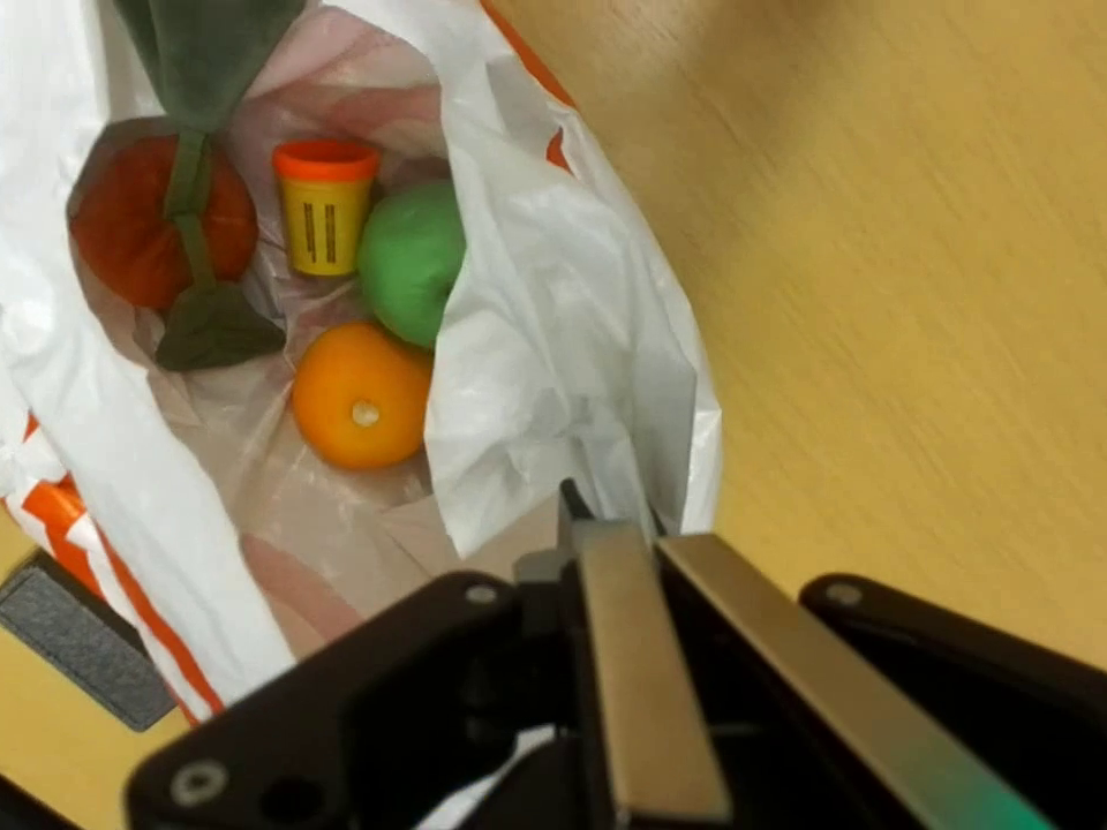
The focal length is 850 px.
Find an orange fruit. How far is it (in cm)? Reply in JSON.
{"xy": [362, 398], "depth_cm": 40.4}
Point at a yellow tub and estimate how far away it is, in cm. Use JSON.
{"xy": [325, 225], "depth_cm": 38.1}
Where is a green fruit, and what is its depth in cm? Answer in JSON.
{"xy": [408, 262], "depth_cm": 36.6}
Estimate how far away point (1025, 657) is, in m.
0.107
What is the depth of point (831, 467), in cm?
47.6
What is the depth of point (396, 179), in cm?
40.4
